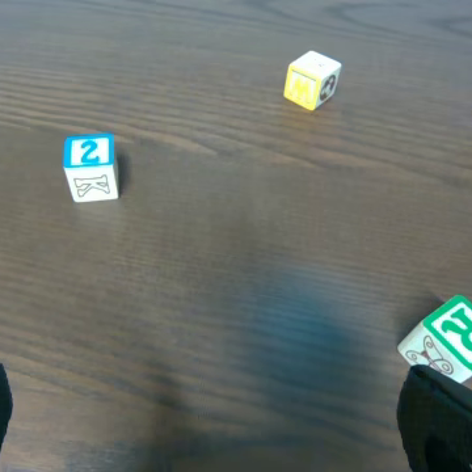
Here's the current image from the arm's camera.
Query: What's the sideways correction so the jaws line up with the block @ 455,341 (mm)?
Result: right: 115 millimeters
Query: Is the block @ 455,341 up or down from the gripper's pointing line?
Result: down
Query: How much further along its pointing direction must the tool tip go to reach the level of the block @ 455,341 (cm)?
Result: 8.0 centimeters
